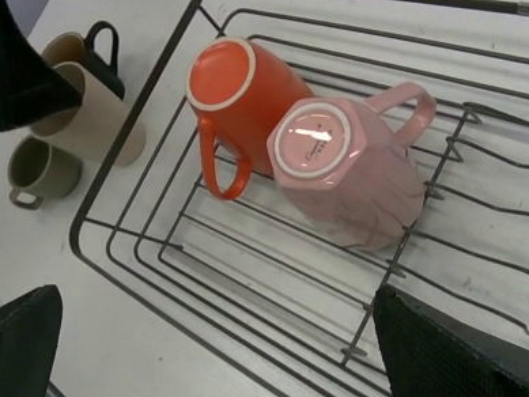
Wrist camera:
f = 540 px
If I tell someone standing where the camera is to look left of the pink cup located at [342, 167] to find the orange cup located at [242, 87], is that correct advice?
yes
Which way could the handle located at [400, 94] slide in the image and risk hitting the orange cup located at [242, 87], left or right?
left
Could the gripper sweep through the whole left half of the photo and hit the handle?
no
Suppose you tipped the photo onto its side so its top edge faced right. Which of the handle or the pink cup located at [342, 167] would sit nearer the left edge?
the pink cup
With the camera turning rightward, would whatever is at the centre of the current view leave the shot later or earlier than the dish rack located at [524, 244]?
earlier
